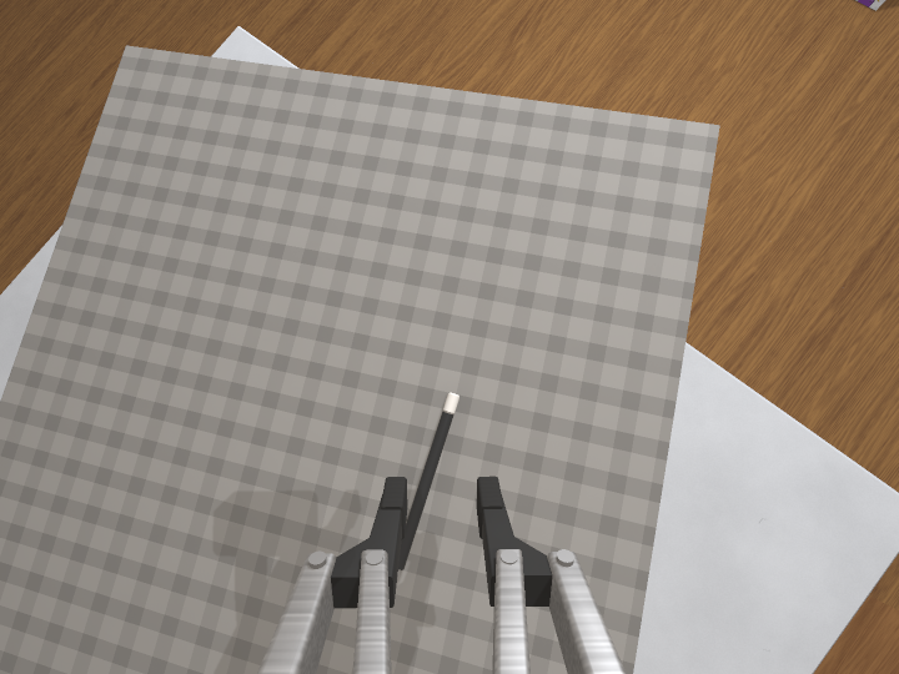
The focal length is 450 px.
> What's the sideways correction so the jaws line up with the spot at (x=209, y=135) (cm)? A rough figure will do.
From here, 16 cm to the left.
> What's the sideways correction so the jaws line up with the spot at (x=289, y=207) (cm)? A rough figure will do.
From here, 10 cm to the left.
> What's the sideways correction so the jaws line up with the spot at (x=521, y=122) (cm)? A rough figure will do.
From here, 5 cm to the right.
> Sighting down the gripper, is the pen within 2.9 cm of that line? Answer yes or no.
No
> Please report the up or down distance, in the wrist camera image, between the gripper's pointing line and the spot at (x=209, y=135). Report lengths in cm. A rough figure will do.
Move 13 cm up.
